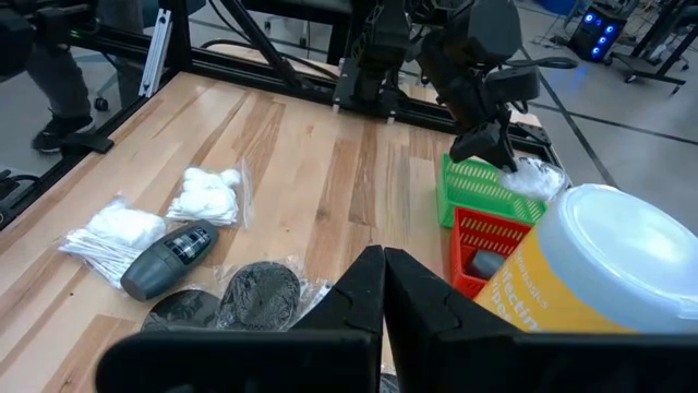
Prompt: How far left or right, up or down, and forward or back must the fingertips move to reach the dark disc located at (x=260, y=300)? No need to be exact. Answer in a sentence.
Response: Go 10 centimetres to the left, 16 centimetres down and 20 centimetres forward.

Prompt: How far to the left or right of where the gripper is pointing is the red basket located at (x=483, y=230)? No need to be exact. Tell me briefly.
Response: Roughly 17 centimetres to the right for the red basket.

Prompt: Given the gripper's current pointing direction, how far ahead of the fingertips is the red basket? No need to be exact. Tell me briefly.
Response: Around 33 centimetres forward.

Prompt: Tell me how far the end effector's fingertips are from the white lid. No need to be exact. Tell me briefly.
Response: 19 centimetres, roughly.

